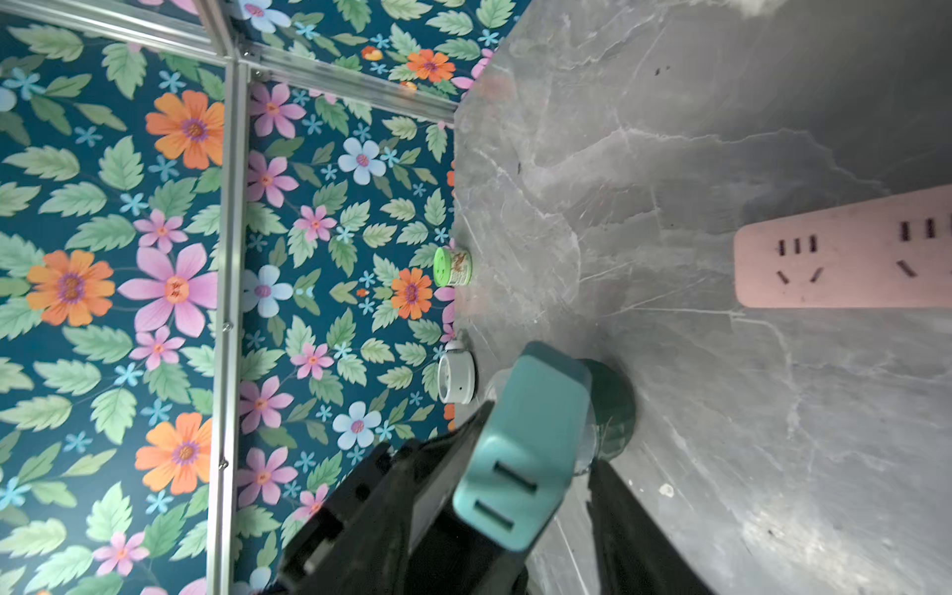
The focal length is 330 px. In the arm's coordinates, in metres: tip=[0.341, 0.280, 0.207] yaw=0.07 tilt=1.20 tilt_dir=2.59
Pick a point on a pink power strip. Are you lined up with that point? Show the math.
Pink power strip: pixel (864, 255)
Where the gripper would land, going straight down: (819, 411)
Gap right in the image ~ 0.032 m
Gap up in the image ~ 0.070 m
Image right, in the arm's axes = (cos(yaw), sin(yaw)) = (cos(0.07), sin(0.07)) = (0.998, 0.070)
Image up, in the arm's axes = (-sin(yaw), cos(yaw)) = (-0.070, 0.998)
Move = gap right * image right + gap up * image up = 0.032 * (0.998, 0.070) + 0.070 * (-0.070, 0.998) = (0.027, 0.072) m
Target = tip + move = (0.341, 0.280) + (0.027, 0.072) = (0.368, 0.352) m
Distance to move = sqrt(0.027**2 + 0.072**2) = 0.077 m
Lined up (within 0.02 m)? 0.077 >= 0.02, so no
